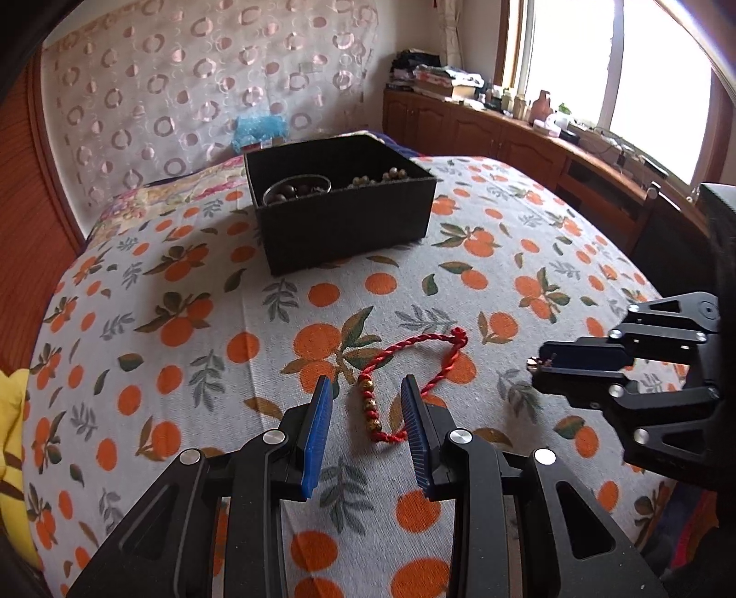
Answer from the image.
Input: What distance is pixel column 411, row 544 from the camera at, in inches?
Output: 3.6 in
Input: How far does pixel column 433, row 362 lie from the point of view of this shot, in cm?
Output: 15.4 cm
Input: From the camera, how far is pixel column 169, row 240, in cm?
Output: 22.3 cm
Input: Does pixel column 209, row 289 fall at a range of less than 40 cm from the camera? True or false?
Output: true
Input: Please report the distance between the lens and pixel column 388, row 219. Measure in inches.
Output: 7.7 in
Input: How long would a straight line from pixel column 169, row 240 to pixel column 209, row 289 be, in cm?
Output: 10.4 cm
